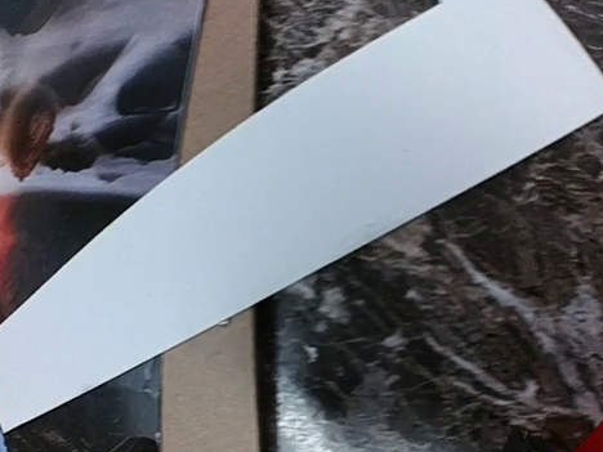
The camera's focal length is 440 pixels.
Quick one: point (x=14, y=170) nearer the lens than point (x=427, y=332)?
No
Depth ordering question: point (x=52, y=246) in front of point (x=429, y=152) relative to the camera?
No
Quick one: depth of point (x=36, y=368) in centimeters?
17.2 cm, roughly.
